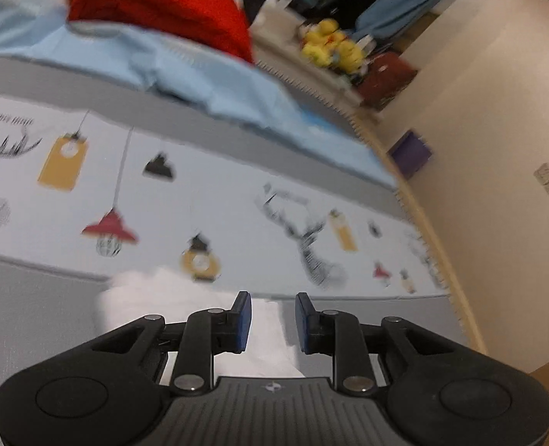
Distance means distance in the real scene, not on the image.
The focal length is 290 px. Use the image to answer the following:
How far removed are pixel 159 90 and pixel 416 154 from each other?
131.7 centimetres

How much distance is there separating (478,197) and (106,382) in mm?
1572

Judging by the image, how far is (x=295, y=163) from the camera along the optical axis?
2.544ft

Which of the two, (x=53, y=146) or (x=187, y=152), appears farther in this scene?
(x=187, y=152)

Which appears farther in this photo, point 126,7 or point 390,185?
point 390,185

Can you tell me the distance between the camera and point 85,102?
43.9 centimetres

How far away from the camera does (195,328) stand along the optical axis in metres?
0.088

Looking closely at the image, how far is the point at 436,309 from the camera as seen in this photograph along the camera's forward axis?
0.774 metres

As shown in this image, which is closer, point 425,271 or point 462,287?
point 425,271

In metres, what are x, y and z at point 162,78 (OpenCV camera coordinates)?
(-0.262, -0.337, 0.575)

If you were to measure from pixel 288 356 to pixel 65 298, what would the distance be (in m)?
0.306

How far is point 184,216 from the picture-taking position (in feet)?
1.438

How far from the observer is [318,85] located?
52.40 inches

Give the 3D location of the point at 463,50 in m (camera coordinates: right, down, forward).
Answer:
(1.112, -1.031, 1.191)

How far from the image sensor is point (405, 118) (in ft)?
4.822

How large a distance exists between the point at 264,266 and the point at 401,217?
0.760m

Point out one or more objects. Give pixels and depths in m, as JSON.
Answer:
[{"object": "light blue quilt", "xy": [191, 83], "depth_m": 0.621}, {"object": "pale blue printed sheet", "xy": [206, 187], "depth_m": 0.511}, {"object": "red blanket", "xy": [160, 10], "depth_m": 0.506}]

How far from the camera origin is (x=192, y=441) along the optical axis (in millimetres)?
41
